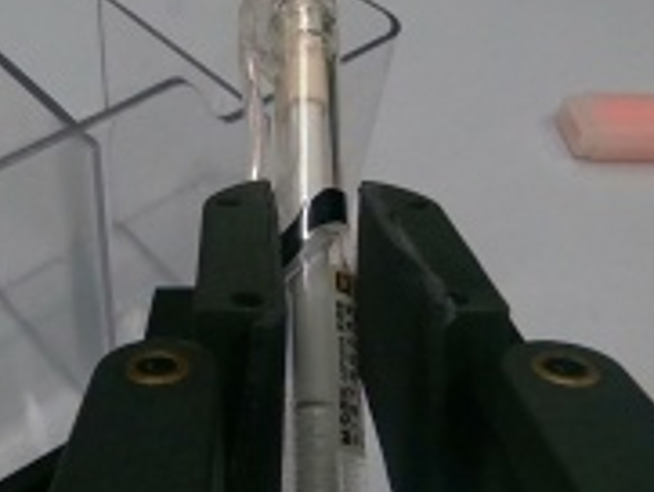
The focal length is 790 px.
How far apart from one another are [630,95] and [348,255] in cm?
23.6

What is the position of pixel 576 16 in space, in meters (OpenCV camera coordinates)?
(0.111, -0.103, 0.362)

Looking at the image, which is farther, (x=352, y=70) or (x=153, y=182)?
(x=352, y=70)

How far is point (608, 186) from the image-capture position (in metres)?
0.286

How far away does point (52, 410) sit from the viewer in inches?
6.72

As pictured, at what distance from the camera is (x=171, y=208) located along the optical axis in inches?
6.01

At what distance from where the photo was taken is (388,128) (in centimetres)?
29.1

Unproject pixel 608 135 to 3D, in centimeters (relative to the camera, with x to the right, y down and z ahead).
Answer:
(9.9, -3.9, 28.8)

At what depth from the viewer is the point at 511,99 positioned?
0.314 meters

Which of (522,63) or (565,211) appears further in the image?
(522,63)

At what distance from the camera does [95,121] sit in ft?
0.400

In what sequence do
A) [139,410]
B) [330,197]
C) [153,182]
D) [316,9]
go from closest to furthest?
[139,410]
[330,197]
[316,9]
[153,182]

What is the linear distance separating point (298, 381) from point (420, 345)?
0.015 metres

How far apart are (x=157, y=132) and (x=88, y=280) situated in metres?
0.034

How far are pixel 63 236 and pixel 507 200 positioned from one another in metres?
0.177

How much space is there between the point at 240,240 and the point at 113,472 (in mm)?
37

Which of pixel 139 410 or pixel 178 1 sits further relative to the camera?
pixel 178 1

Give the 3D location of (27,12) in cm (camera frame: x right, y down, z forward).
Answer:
(-6.7, -5.2, 16.9)

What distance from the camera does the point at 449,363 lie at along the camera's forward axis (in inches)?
3.12

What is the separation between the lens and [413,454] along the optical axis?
0.274 feet

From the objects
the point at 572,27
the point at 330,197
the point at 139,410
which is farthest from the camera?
the point at 572,27

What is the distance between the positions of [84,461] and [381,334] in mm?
42

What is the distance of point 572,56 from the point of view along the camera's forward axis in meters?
0.340
